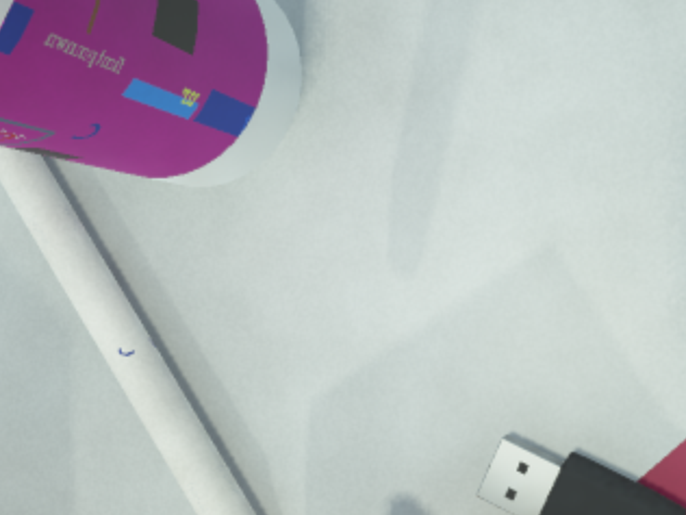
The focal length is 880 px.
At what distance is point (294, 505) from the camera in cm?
17.6

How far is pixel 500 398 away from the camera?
0.161 m

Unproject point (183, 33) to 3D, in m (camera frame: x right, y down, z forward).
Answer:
(-0.023, -0.033, 0.139)

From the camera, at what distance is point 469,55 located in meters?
0.166

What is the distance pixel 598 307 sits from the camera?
0.510 ft

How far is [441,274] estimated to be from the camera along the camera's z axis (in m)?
0.166

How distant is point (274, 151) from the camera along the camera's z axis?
18.0cm

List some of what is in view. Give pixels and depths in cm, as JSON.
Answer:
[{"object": "pen", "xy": [135, 363], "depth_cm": 17.9}, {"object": "USB stick", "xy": [585, 511], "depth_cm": 14.6}, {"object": "bottle", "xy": [40, 38], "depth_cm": 11.5}]

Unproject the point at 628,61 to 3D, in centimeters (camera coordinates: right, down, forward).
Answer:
(5.1, -3.5, 15.5)

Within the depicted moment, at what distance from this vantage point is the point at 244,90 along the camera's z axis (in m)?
0.159

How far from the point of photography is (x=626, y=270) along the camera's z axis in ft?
0.504
